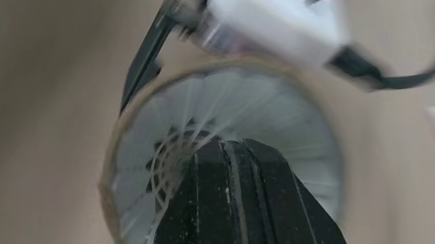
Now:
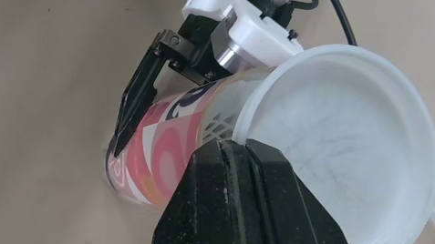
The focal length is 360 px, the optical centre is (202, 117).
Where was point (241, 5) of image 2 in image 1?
moved
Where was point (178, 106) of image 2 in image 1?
moved
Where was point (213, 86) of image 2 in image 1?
moved
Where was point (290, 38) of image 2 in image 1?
moved
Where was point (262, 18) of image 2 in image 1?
moved
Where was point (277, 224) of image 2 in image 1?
on the gripper
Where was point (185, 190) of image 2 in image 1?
on the gripper
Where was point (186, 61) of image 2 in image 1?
moved
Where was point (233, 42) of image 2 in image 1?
moved
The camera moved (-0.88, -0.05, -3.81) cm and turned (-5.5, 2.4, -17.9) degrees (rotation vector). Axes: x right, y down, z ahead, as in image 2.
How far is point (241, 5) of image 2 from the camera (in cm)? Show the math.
In image 1: it moved, so can't triangulate
Depth ≈ 19.0 cm
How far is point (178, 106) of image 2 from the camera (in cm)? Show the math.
In image 1: it moved, so can't triangulate
Depth ≈ 16.6 cm
